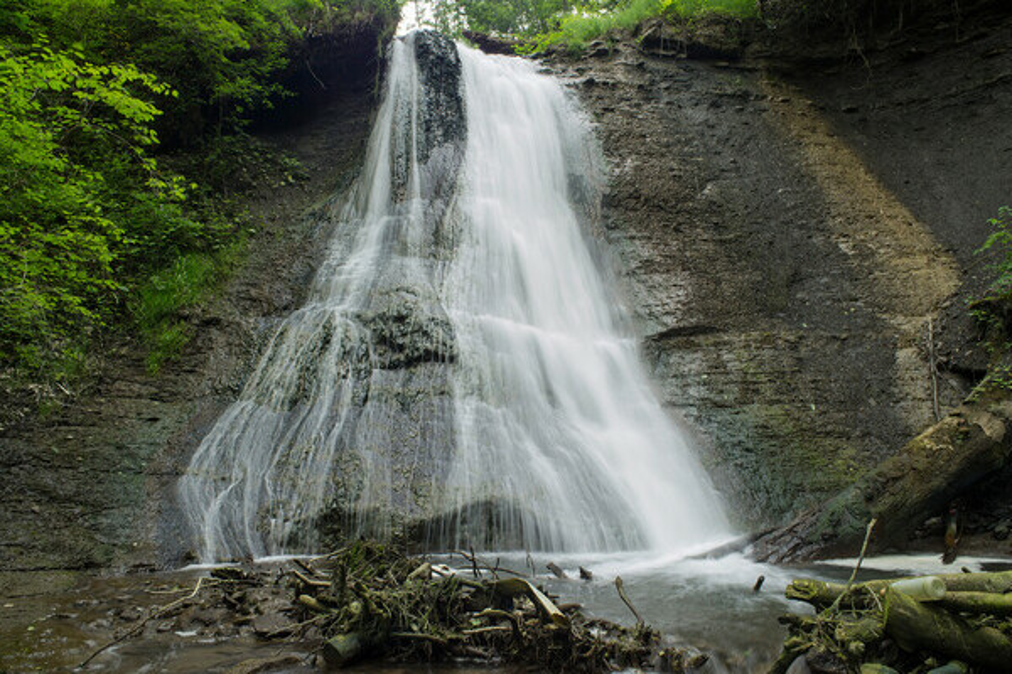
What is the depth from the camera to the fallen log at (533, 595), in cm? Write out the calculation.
Edges: (489, 583), (568, 620)
Physical size across the line of sight: about 43.0 cm
Size in pixels = sqrt((568 - 489)^2 + (620 - 583)^2) = 87 px
Focal length: about 590 px
Depth = focal length * physical size / size in pixels = 590 * 43.0 / 87 = 291.6 cm
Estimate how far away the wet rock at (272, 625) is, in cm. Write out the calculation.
Edges: (252, 622), (292, 622)
Physical size across the line of sight: about 21.8 cm
Size in pixels = 292 - 252 = 40 px
Depth = focal length * physical size / size in pixels = 590 * 21.8 / 40 = 321.6 cm
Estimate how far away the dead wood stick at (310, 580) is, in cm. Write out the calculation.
Edges: (289, 572), (331, 586)
Physical size across the line of sight: about 24.5 cm
Size in pixels = sqrt((331 - 289)^2 + (586 - 572)^2) = 44 px
Depth = focal length * physical size / size in pixels = 590 * 24.5 / 44 = 328.5 cm
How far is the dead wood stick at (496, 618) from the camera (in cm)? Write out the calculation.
Edges: (479, 612), (522, 635)
Physical size across the line of sight: about 23.6 cm
Size in pixels = sqrt((522 - 479)^2 + (635 - 612)^2) = 49 px
Depth = focal length * physical size / size in pixels = 590 * 23.6 / 49 = 284.2 cm
